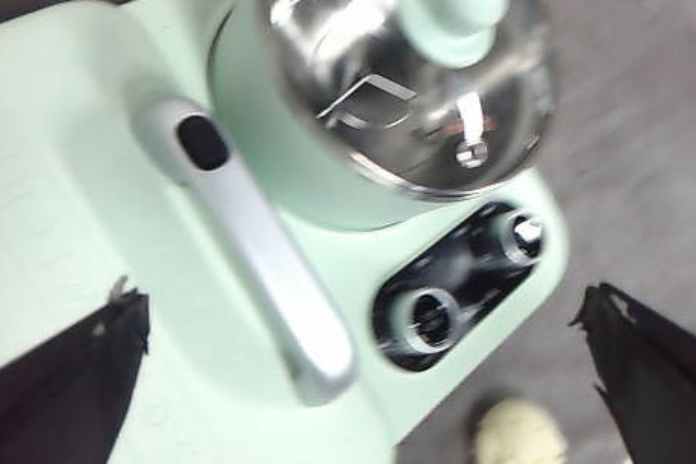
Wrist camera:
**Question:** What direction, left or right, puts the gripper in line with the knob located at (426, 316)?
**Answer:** The answer is right.

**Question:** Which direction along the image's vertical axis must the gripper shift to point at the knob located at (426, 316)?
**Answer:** Needs to go down.

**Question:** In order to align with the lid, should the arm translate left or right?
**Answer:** Easy: right.

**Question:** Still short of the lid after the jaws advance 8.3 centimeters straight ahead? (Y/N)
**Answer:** Y

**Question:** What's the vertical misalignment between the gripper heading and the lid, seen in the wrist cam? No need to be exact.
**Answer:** The lid is 2 centimeters up.

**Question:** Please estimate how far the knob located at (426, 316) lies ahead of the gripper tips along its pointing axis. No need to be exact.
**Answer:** 19 centimeters more.

